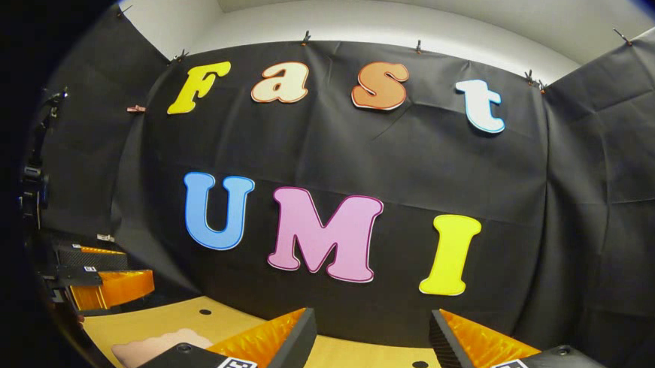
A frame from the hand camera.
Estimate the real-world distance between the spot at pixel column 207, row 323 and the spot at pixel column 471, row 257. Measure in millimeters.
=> 1011
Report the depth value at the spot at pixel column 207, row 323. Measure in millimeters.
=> 700
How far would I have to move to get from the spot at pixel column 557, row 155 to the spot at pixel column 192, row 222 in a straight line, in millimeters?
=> 1421
